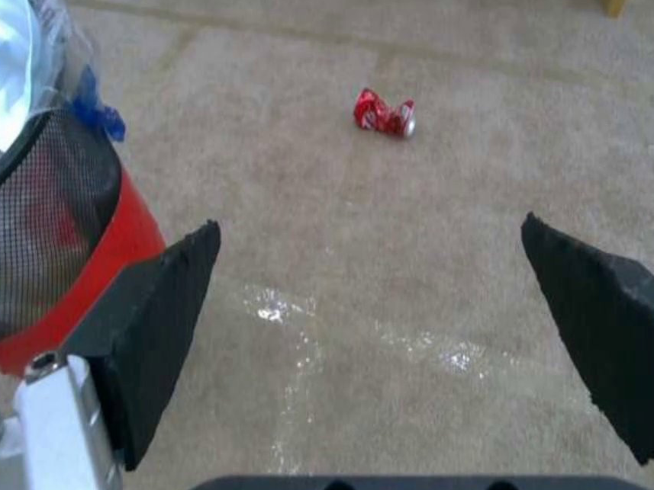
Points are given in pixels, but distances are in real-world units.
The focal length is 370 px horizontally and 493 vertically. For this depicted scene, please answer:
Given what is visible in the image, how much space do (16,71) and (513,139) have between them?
74.6 centimetres

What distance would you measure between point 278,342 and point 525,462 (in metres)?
0.329

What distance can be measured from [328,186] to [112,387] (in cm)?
61.9

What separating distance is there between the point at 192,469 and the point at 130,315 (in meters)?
0.432

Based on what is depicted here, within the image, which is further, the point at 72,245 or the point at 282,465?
the point at 282,465

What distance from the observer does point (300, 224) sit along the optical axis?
634 mm

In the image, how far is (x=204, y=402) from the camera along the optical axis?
1.600 ft

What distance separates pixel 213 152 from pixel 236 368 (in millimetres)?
369

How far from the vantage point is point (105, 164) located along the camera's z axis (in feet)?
1.102

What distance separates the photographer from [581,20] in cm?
96.0

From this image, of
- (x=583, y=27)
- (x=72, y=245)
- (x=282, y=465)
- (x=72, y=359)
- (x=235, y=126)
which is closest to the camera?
(x=72, y=359)

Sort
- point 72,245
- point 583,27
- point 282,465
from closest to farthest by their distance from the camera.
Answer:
point 72,245
point 282,465
point 583,27

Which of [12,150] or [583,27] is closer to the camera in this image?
[12,150]

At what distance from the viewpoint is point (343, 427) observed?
18.13 inches

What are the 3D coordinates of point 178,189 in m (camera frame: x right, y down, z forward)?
(-0.271, -0.077, 0.693)

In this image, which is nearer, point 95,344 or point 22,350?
point 95,344

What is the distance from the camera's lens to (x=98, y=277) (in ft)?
1.112

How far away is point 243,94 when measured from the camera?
0.845m

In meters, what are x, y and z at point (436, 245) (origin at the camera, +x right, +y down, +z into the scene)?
(0.178, 0.000, 0.596)

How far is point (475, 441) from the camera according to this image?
0.442m

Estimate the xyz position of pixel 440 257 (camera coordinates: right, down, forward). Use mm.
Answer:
(181, 15, 583)

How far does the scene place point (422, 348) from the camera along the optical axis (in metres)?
0.508

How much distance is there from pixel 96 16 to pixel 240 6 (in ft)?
1.345
